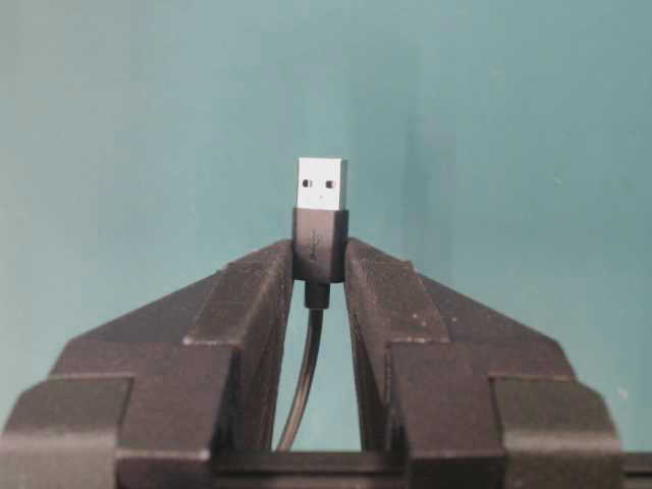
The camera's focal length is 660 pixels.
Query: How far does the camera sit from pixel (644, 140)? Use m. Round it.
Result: 0.21 metres
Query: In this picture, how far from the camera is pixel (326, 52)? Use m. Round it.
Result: 0.20 metres
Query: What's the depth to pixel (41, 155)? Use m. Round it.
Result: 0.20 metres
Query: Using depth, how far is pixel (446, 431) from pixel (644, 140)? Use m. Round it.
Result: 0.17 metres
